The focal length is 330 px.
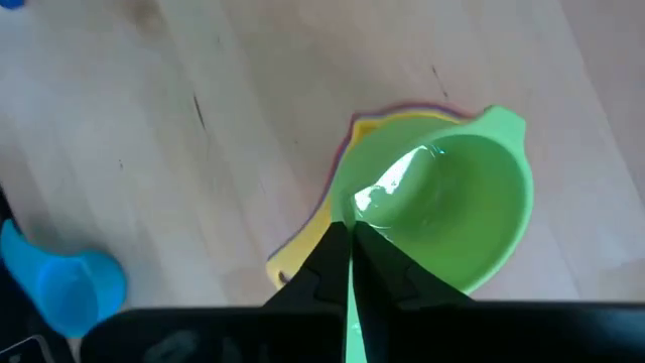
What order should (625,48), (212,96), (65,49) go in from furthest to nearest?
(65,49) → (212,96) → (625,48)

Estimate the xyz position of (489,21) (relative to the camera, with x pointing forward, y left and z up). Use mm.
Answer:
(187, -96, 92)

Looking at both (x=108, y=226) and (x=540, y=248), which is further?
(x=108, y=226)

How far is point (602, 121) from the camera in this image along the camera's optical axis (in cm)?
17.7

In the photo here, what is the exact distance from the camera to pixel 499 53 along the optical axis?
18.7 cm

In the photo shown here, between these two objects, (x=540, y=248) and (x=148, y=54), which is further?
(x=148, y=54)

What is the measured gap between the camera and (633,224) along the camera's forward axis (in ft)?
0.586

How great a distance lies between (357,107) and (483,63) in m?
0.078

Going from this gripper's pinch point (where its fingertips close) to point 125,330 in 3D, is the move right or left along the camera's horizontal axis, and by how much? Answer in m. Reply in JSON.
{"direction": "left", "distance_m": 0.031}

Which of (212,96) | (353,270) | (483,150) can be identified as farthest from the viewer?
(212,96)

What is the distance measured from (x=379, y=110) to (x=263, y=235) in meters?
0.120

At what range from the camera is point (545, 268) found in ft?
0.632

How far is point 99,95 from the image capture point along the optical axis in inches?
10.76

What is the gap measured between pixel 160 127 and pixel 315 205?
0.141m

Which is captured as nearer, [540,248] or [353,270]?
[353,270]

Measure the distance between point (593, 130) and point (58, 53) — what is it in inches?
15.79

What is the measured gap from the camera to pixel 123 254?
279 mm

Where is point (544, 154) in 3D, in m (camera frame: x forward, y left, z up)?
(0.187, -0.128, 0.015)

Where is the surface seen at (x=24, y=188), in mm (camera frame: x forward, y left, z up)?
(310, 287, -7)

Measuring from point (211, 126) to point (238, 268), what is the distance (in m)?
0.109

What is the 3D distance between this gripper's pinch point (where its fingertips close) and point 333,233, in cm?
1.7

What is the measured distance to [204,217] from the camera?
252 mm

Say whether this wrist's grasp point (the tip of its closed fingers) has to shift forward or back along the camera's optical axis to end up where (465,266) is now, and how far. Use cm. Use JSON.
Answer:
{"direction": "forward", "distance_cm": 2.4}

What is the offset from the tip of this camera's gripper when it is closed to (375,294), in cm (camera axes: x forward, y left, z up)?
(-3.5, -0.1, -0.7)

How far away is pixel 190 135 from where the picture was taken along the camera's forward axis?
0.250 m

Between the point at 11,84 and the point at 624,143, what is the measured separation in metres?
0.475

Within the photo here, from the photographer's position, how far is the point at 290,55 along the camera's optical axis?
0.725 ft
